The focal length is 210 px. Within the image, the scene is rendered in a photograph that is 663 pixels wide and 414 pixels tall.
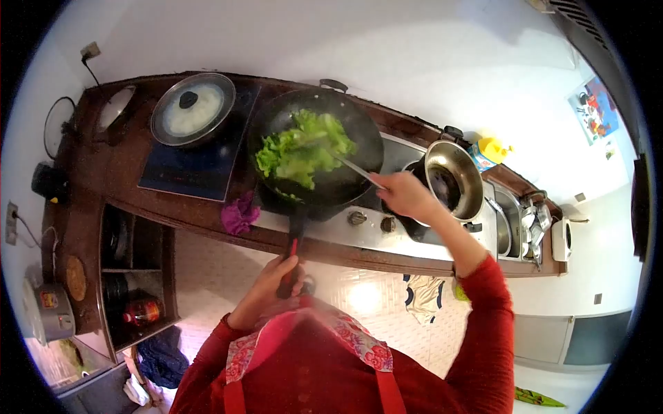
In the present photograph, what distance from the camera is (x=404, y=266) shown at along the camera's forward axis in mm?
655

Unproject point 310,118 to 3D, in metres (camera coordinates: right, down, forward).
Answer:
(-0.036, -0.252, 0.573)

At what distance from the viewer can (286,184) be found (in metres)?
0.54

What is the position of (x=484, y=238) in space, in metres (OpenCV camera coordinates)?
(0.692, 0.138, 0.714)

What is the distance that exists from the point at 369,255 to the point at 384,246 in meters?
0.06

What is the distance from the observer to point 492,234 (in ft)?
2.34

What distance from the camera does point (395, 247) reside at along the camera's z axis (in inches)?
24.85

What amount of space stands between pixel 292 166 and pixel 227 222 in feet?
0.77

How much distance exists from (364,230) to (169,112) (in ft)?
2.24

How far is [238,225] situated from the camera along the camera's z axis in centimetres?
54.4

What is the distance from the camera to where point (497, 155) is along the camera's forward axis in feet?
1.99

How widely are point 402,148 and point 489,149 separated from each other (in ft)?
1.17

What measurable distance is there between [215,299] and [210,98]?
1.21 m

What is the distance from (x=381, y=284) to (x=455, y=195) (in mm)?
926

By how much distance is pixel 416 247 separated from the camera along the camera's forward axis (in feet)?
2.09

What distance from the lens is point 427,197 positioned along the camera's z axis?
0.30 m

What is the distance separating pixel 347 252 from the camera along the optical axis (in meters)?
0.63

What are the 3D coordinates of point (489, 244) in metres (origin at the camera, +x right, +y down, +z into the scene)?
(0.723, 0.166, 0.704)
